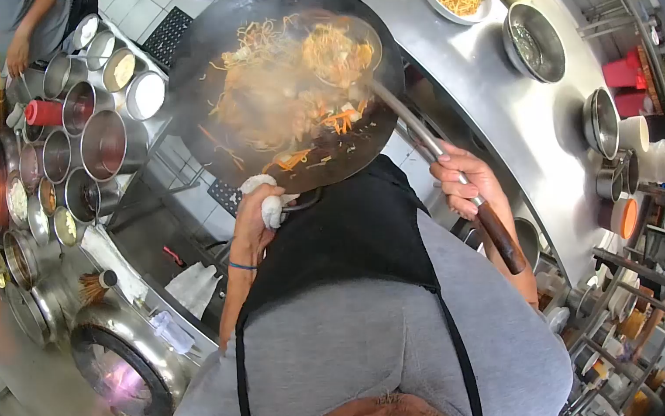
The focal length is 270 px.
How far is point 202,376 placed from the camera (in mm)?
231

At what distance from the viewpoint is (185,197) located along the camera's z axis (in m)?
1.374

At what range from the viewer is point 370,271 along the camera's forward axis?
0.267m

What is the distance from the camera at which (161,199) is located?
1.204 m

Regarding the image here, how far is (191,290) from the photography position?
0.716 metres

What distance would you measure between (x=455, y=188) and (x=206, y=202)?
4.360ft

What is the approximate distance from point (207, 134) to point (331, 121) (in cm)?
23.7

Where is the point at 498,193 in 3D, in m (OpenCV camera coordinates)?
(0.231, -0.015, 0.323)

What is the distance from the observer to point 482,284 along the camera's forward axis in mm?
238

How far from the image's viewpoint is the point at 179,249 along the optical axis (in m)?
0.882

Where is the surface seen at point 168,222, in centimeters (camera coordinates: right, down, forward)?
(-71.8, 7.8, 103.4)

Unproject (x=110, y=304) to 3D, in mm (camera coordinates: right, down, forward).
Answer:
(-719, 342, 620)

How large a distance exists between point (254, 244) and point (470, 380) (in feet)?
1.150

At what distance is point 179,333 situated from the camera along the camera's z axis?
574 millimetres

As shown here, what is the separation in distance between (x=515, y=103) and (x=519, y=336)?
631mm

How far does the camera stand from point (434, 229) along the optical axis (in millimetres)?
326

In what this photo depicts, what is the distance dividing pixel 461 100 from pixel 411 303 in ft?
1.700

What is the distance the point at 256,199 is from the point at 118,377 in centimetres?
96.5
